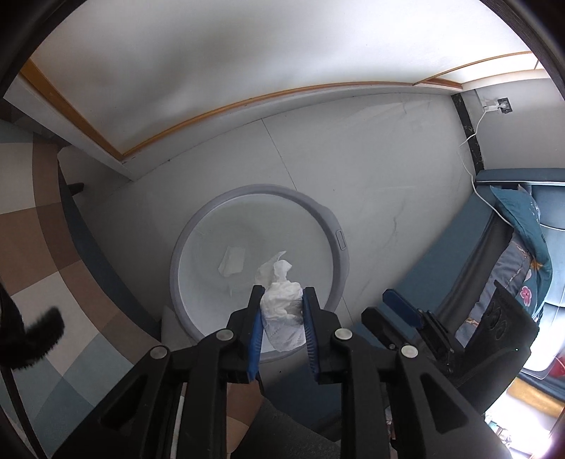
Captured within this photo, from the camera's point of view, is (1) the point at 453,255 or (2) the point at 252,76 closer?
(2) the point at 252,76

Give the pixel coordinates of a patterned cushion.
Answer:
(523, 226)

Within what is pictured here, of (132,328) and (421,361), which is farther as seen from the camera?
(132,328)

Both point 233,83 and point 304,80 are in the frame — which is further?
point 304,80

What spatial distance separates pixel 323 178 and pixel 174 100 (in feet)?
1.25

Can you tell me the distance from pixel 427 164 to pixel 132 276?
985mm

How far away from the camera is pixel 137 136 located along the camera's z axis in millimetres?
219

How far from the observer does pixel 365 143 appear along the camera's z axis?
21.21 inches

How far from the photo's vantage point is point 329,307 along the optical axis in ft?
0.84

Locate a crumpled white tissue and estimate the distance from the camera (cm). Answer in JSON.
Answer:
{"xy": [283, 311], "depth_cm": 9.5}

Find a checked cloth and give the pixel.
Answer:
(39, 230)

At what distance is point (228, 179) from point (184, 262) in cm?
25.5

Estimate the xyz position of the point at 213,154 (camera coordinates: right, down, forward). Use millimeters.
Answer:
(-140, -177, 405)

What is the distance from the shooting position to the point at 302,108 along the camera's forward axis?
46.1 centimetres

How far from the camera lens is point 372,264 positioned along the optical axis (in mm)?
586

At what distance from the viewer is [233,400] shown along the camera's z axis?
147 millimetres

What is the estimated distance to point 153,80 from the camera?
0.13 metres

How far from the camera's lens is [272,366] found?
490mm

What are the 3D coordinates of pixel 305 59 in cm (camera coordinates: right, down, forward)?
(3.1, -24.3, 21.4)

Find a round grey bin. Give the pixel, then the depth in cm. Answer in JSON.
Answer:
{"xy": [339, 247], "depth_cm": 26.0}

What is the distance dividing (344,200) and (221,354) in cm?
51.7
